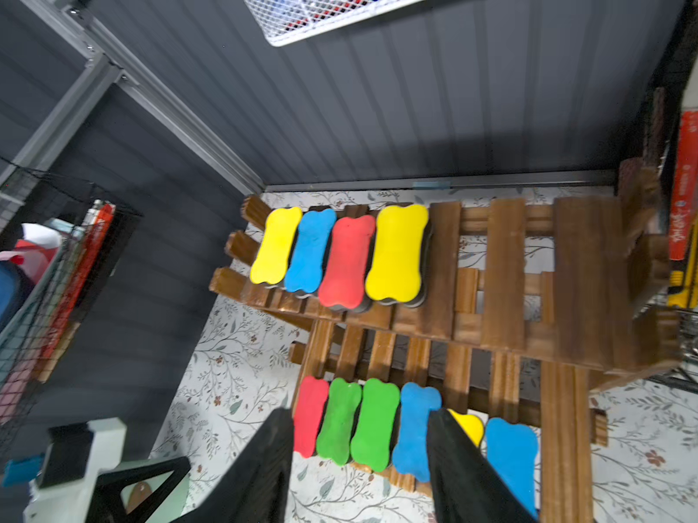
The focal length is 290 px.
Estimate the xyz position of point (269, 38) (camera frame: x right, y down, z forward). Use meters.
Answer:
(-0.078, -0.209, 0.294)

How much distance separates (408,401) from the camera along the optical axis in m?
0.28

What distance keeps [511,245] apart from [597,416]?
0.484 feet

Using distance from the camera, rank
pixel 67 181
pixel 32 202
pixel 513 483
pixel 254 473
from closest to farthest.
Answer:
pixel 254 473 < pixel 513 483 < pixel 32 202 < pixel 67 181

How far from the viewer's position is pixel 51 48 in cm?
48.3

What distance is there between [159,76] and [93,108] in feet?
0.41

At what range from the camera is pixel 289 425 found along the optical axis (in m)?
0.09

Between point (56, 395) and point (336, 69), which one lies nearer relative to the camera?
point (336, 69)

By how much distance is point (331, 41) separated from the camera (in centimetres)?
40.1

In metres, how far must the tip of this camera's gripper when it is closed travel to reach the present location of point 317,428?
0.25

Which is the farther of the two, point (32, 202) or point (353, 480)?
point (32, 202)

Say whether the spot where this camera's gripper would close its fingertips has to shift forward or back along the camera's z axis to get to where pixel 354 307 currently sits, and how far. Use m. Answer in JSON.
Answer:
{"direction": "forward", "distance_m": 0.116}

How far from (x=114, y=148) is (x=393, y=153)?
52.0 centimetres

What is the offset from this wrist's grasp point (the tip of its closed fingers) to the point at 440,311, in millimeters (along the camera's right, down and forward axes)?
(60, -16, 107)

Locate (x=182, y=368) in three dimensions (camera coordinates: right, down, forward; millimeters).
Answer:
(-385, 233, 708)

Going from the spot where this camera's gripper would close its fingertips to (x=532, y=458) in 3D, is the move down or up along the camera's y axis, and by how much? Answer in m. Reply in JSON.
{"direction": "down", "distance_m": 0.096}

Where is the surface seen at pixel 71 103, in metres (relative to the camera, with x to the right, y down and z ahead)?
(-0.450, -0.240, 0.495)

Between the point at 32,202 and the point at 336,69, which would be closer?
the point at 336,69

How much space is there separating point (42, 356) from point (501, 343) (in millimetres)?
538

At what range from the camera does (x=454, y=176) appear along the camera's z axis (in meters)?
0.56

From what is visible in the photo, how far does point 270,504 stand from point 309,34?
324 millimetres

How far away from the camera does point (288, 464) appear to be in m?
0.09

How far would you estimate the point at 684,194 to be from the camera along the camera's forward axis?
270 mm

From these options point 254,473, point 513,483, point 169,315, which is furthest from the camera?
point 169,315

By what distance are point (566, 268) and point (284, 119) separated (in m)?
0.54

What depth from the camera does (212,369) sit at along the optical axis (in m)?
0.65

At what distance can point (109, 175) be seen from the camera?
1.826 ft
